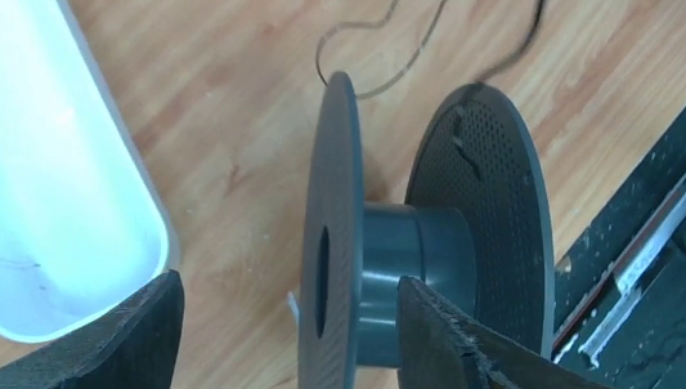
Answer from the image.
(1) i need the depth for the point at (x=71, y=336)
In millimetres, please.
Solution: Roughly 95 millimetres.
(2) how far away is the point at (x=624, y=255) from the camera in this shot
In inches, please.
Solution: Roughly 16.3 inches.
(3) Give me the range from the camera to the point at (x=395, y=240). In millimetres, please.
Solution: Roughly 232 millimetres.
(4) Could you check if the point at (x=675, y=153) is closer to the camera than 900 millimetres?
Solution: Yes.
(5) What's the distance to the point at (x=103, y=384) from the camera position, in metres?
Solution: Roughly 0.083 metres.
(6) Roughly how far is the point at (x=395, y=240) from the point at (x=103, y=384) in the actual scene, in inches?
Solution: Roughly 6.3 inches.
